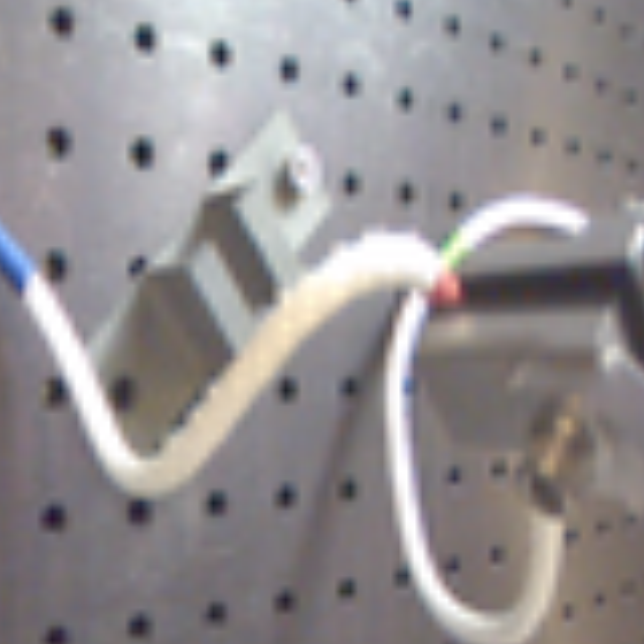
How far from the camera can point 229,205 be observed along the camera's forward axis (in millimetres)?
217

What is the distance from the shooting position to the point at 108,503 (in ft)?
0.715

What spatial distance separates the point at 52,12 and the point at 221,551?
12.3 cm

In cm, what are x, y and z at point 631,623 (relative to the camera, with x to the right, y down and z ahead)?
(14.9, 10.8, 37.9)

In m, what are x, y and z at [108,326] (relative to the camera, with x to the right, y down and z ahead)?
(-0.055, 0.001, 0.215)

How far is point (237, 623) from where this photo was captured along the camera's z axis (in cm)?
24.2

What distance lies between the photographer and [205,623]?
23.6 centimetres

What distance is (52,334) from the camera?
0.642ft

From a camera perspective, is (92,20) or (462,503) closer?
(92,20)

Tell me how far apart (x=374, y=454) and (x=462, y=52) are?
0.382 feet

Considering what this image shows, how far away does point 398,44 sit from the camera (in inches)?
11.19

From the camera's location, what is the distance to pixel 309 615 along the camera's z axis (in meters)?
0.259

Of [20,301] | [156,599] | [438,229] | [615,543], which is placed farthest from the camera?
[615,543]

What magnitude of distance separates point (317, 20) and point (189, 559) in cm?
13.1

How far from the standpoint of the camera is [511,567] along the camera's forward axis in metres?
0.320

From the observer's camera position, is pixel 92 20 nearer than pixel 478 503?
Yes

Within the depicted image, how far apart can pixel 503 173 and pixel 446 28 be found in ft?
0.153

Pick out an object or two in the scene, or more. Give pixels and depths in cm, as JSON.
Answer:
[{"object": "fixture", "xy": [213, 269], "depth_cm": 20.6}]
